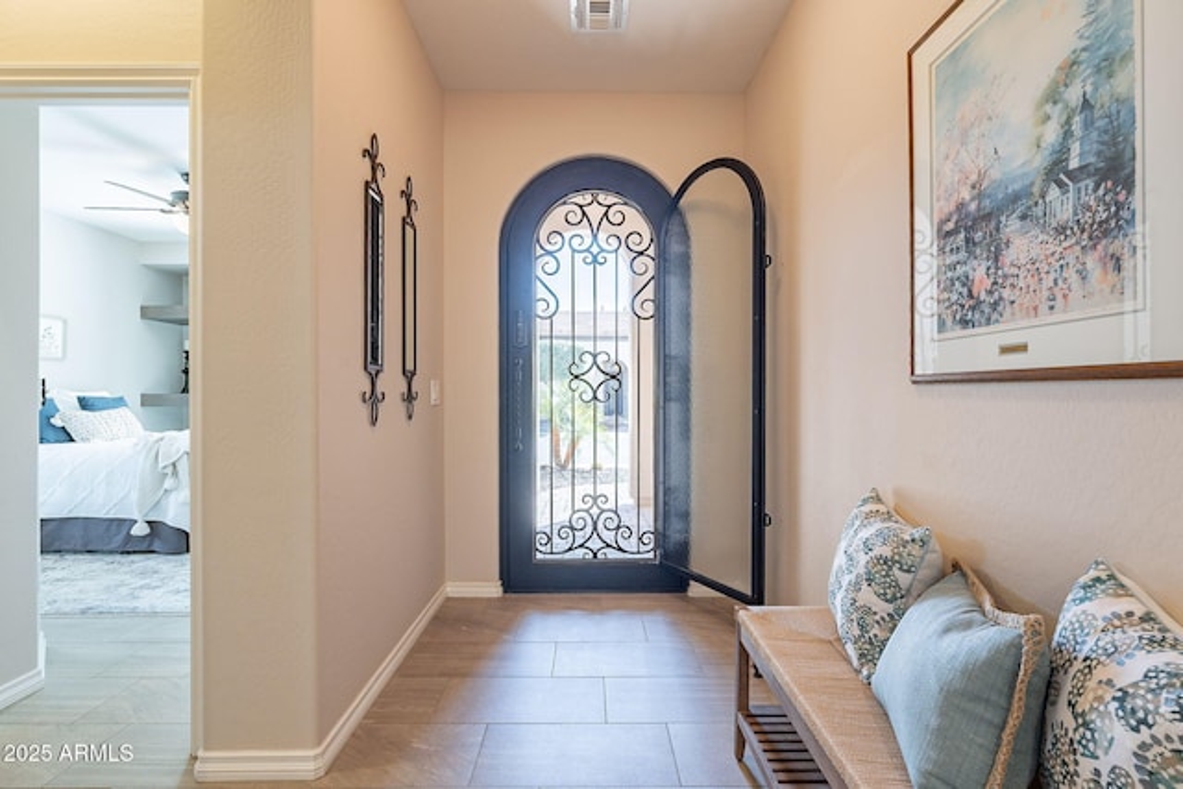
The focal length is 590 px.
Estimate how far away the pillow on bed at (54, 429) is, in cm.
459.0
